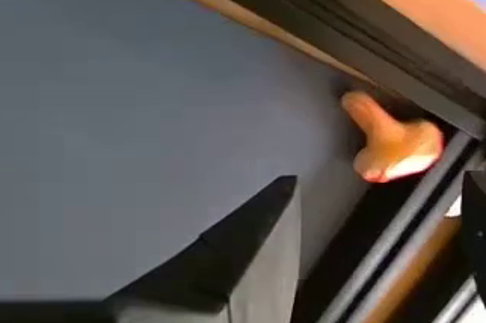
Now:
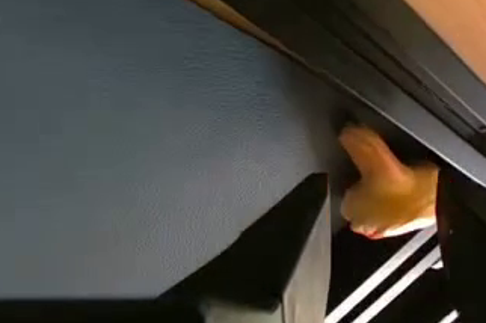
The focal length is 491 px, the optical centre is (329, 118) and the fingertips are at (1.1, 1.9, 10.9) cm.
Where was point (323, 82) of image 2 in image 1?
[320, 62]
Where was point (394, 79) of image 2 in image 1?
[380, 54]
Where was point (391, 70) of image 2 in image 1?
[377, 48]
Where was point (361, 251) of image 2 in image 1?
[375, 195]
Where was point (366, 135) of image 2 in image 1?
[361, 98]
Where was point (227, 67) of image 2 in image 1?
[229, 52]
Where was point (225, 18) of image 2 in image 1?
[227, 14]
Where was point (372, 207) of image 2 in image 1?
[375, 155]
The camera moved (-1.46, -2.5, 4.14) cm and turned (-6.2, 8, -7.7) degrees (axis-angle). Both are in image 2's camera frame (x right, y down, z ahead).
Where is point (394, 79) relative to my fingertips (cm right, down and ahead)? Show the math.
Match in image 1: (380, 54)
Lens distortion: small
Corrected for the turn = (380, 54) rotated by (6.2, -8, 7.7) degrees = (324, 3)
Shift in y = 3 − 79 = -76 px
Pixels from centre = 3 − 118 = -115 px
Depth = (focal length × move down − pixels from centre × move ahead) ÷ shift = (491 × (-2.5) − (-115) × 4.14) ÷ (-76) = (-1227.5 − (-476.1)) ÷ (-76) = -751.4 ÷ (-76) = 9.9 cm
Right of the camera = (x − centre x) × depth ÷ focal length = (394 − 329) × 9.9 ÷ 491 = 1.3 cm
Down from the camera = (y − centre y) × depth ÷ focal length = (79 − 118) × 9.9 ÷ 491 = -0.8 cm
Offset = (right, down, depth) − fingertips = (1.3, -0.8, 9.9) − (1.1, 1.9, 10.9) = (0.2, -2.7, -1.0) cm
Between the fingers? no
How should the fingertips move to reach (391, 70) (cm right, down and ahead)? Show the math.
Match in image 1: (377, 48)
Lens distortion: small
Corrected for the turn = (377, 48) rotated by (6.2, -8, 7.7) degrees = (321, -4)
Shift in y = -4 − 70 = -74 px
Pixels from centre = -4 − 118 = -122 px
Depth = (focal length × move down − pixels from centre × move ahead) ÷ shift = (491 × (-2.5) − (-122) × 4.14) ÷ (-74) = (-1227.5 − (-505.08)) ÷ (-74) = -722.42 ÷ (-74) = 9.8 cm
Right of the camera = (x − centre x) × depth ÷ focal length = (391 − 329) × 9.8 ÷ 491 = 1.2 cm
Down from the camera = (y − centre y) × depth ÷ focal length = (70 − 118) × 9.8 ÷ 491 = -1.0 cm
Offset = (right, down, depth) − fingertips = (1.2, -1.0, 9.8) − (1.1, 1.9, 10.9) = (0.1, -2.9, -1.1) cm
Between the fingers? no
